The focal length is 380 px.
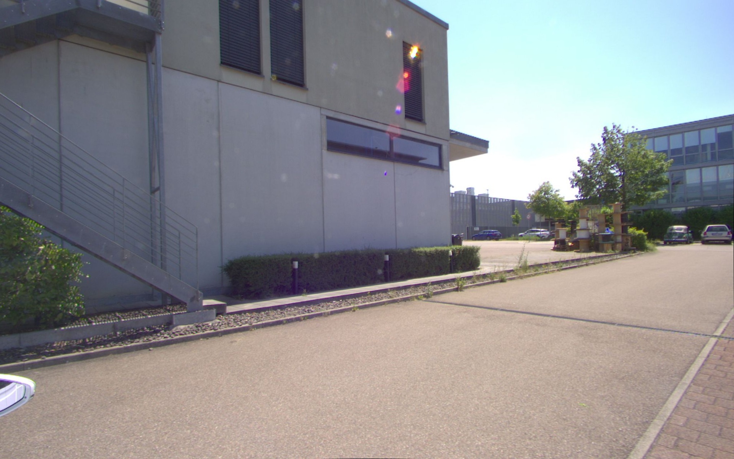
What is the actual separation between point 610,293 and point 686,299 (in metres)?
1.40

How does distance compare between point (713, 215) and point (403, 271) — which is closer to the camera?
point (403, 271)

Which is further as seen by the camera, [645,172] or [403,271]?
[645,172]

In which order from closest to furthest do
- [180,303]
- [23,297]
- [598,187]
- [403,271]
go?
[23,297] → [180,303] → [403,271] → [598,187]

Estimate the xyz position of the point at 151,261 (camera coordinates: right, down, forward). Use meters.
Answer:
(-3.82, 0.43, 6.65)

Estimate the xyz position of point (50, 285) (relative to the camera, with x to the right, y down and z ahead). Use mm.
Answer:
(-4193, 618, 4964)

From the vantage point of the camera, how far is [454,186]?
1456cm

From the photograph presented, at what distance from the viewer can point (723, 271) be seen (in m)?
12.4

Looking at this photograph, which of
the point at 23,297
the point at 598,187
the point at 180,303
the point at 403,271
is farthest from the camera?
the point at 598,187

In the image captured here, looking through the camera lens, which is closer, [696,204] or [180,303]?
[180,303]

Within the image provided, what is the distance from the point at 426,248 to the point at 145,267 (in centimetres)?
788

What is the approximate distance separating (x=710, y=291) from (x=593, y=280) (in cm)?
290

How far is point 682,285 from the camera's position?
9.75 meters

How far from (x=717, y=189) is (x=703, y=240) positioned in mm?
10125

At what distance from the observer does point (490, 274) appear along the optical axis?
39.5 feet

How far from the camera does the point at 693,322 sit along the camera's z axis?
230 inches

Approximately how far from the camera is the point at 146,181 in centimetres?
774

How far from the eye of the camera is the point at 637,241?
23.7 metres

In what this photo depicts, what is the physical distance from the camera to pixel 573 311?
698 centimetres

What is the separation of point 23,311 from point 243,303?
10.8 ft

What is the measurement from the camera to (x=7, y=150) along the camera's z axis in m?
5.85

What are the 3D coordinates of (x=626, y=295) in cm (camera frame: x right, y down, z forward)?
(583, 128, 843)

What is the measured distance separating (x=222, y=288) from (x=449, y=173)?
9417 millimetres
